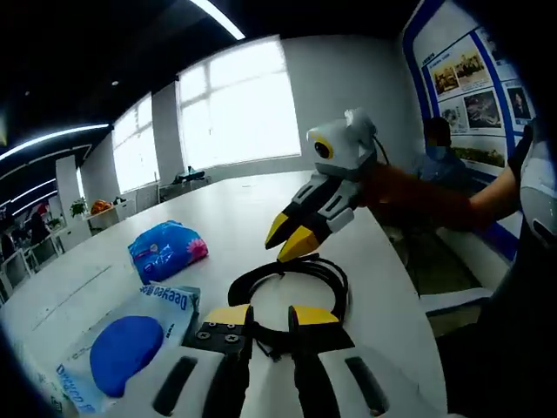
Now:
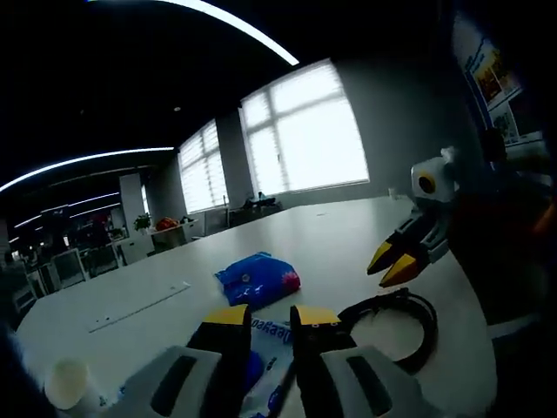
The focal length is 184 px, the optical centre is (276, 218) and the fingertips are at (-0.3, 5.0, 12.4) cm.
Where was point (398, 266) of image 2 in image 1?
[293, 239]
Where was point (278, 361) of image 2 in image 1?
[176, 327]
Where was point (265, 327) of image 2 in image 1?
[165, 294]
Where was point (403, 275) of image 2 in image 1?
[301, 249]
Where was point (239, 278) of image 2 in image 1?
[148, 249]
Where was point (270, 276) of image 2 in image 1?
[177, 244]
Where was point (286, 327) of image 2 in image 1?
[182, 293]
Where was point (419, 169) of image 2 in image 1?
[315, 133]
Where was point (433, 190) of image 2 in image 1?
[331, 155]
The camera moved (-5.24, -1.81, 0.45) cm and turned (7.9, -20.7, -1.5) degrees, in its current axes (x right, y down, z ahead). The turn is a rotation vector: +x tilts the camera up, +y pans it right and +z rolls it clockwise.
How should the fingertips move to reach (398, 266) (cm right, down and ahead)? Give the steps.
In image 1: (293, 239)
Lens distortion: too large to triangulate
Estimated depth ≈ 17.5 cm
Right of the camera ≈ 14.1 cm
Down from the camera ≈ 5.5 cm
From the fingertips = (right, down, depth) - fingertips = (14.1, 5.5, 17.5) - (-0.3, 5.0, 12.4) = (14.4, 0.5, 5.1) cm
Would closing now pinch that exact spot? no
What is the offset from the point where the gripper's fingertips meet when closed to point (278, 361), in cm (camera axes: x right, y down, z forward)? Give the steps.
In image 1: (176, 327)
Lens distortion: too large to triangulate
Estimated depth ≈ 14.5 cm
Right of the camera ≈ 0.2 cm
Down from the camera ≈ 14.5 cm
From the fingertips = (right, down, depth) - fingertips = (0.2, 14.5, 14.5) - (-0.3, 5.0, 12.4) = (0.5, 9.5, 2.1) cm
Would closing now pinch that exact spot? no
